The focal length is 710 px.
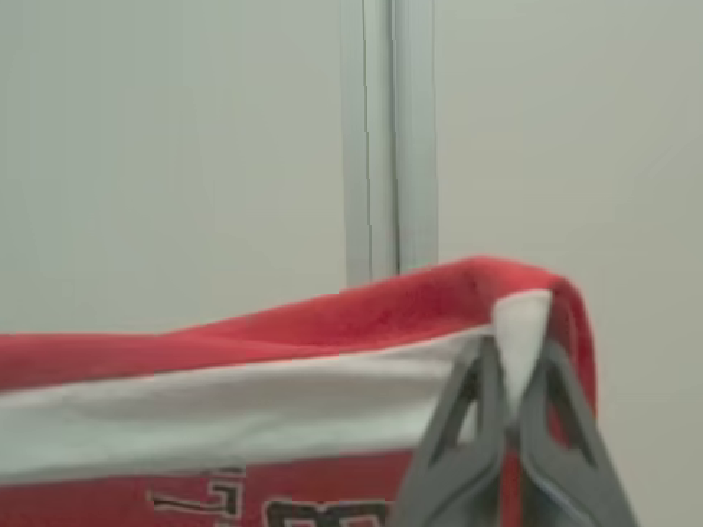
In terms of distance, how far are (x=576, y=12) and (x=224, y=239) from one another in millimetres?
312

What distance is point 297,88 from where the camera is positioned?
0.567 metres

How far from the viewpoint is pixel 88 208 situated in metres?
0.621

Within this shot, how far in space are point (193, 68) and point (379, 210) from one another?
0.188 metres

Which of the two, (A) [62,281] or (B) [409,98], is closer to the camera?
(B) [409,98]

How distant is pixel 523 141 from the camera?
50.1 centimetres

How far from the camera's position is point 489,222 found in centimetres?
50.6

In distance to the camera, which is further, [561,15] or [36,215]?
[36,215]

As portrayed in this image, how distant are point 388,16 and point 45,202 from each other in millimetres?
315

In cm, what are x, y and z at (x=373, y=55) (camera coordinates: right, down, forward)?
(1.8, -15.6, 55.0)

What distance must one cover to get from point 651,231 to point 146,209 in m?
0.387

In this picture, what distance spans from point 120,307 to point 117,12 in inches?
9.27

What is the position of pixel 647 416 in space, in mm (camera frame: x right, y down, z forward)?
(197, 103, 442)

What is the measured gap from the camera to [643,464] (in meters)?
0.440

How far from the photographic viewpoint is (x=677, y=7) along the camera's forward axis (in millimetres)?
461

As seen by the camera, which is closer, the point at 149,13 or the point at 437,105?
the point at 437,105

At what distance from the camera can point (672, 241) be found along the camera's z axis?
44.8 centimetres

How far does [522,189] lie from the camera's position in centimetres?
49.8

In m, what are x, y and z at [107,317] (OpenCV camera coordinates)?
(-0.187, 0.044, 0.605)

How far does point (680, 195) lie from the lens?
1.470 feet

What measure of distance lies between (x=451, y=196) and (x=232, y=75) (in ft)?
0.646
